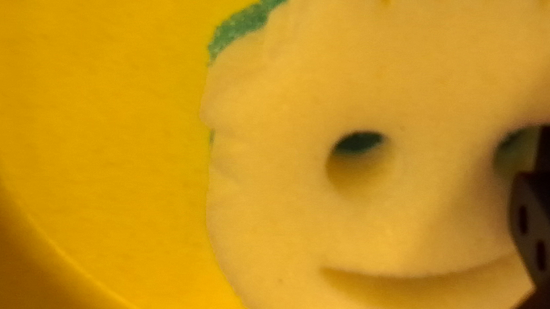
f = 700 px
the depth at the spot at (158,224)? Answer in cm. Answer in JSON. Answer: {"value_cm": 19.2}
i need the depth for the spot at (53,280)
Answer in cm. Answer in JSON. Answer: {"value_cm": 18.8}
Which sits further from the lens, the yellow smiley sponge near (367,222) or the spot at (51,293)? Answer in JSON. Answer: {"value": "spot at (51,293)"}
what is distance of the yellow plate near (50,74) to the camera
Answer in cm. Answer in JSON. Answer: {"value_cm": 16.6}
